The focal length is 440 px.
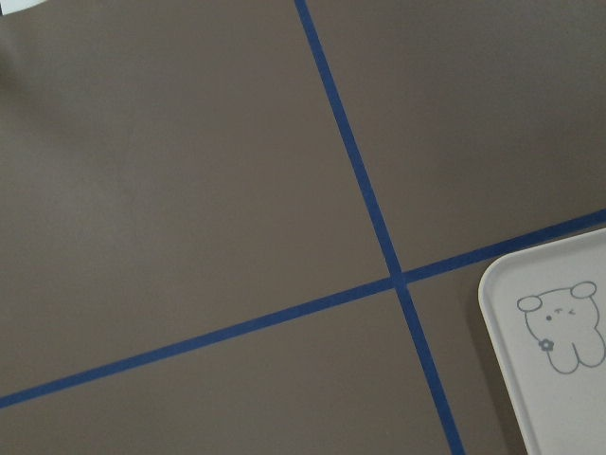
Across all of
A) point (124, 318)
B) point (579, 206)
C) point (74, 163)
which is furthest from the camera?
point (74, 163)

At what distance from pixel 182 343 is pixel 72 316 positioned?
0.11 m

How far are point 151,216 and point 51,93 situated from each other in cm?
17.6

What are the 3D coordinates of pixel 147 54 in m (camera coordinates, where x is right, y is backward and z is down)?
(-0.155, -0.438, -0.175)

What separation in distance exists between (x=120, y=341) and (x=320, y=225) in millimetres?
210

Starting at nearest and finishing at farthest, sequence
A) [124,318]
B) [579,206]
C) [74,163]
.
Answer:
[579,206] < [124,318] < [74,163]

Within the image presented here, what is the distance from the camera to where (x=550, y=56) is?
1.221 ft

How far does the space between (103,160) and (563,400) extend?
1.470ft

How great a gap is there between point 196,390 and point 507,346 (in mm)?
259

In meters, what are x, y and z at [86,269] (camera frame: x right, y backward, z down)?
(-0.204, -0.415, 0.037)

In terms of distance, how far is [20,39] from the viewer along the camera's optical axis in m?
0.47

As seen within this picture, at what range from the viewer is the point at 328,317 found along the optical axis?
37.1cm

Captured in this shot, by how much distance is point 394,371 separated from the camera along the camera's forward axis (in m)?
0.36

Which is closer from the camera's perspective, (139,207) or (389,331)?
(389,331)

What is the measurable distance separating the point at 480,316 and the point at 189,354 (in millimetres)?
247

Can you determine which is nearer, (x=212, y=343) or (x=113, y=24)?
(x=212, y=343)

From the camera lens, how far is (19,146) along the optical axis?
17.59 inches

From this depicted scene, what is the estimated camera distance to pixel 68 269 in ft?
1.37

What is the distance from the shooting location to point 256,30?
0.42 metres

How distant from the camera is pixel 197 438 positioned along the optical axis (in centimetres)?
37.5

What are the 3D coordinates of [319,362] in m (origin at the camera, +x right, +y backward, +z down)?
(0.013, -0.367, 0.110)

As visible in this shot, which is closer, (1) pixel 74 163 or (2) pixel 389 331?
(2) pixel 389 331

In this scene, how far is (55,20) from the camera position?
46.3 cm
